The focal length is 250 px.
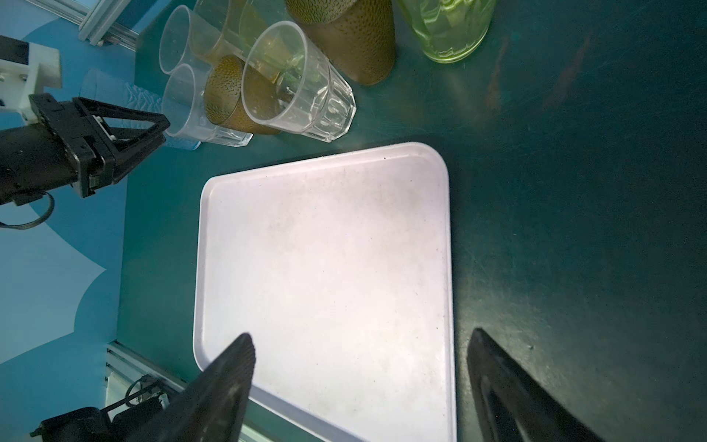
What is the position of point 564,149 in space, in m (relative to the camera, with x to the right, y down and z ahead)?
(0.149, -0.035, 0.177)

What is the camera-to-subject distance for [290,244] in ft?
1.00

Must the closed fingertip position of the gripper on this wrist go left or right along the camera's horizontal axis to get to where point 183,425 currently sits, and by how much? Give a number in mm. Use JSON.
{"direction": "left", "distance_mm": 39}

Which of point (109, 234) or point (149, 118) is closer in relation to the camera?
point (149, 118)

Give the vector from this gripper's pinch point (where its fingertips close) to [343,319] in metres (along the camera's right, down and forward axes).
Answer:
(-0.011, 0.063, 0.165)

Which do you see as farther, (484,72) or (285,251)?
(285,251)

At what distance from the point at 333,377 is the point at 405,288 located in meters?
0.12

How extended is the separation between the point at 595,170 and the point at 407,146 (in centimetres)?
13.2

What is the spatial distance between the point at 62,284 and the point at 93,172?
1.655 feet

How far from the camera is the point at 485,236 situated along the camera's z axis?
0.648 ft

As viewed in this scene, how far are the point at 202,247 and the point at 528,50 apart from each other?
0.47m

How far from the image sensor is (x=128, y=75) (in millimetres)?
641

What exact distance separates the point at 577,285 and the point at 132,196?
2.626 ft

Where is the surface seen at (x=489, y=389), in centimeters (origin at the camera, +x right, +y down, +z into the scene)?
(4.4, 5.7, 8.1)

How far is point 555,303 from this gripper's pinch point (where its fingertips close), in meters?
0.16

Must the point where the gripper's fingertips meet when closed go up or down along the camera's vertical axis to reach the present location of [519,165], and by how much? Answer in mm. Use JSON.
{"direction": "up", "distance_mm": 77}

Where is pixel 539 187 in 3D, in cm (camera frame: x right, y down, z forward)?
(13.6, -1.1, 18.3)

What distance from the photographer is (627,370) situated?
0.15 meters

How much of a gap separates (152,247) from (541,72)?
669mm

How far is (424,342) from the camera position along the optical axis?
0.704 ft

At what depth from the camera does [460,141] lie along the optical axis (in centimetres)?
21.4

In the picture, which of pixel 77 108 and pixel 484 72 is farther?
pixel 77 108

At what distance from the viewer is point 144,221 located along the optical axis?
0.54m

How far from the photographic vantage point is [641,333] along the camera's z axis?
0.494ft

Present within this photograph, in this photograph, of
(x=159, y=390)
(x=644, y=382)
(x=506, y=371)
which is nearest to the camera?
(x=506, y=371)

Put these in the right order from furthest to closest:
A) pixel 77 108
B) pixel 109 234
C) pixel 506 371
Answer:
pixel 109 234
pixel 77 108
pixel 506 371

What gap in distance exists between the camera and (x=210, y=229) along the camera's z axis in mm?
399
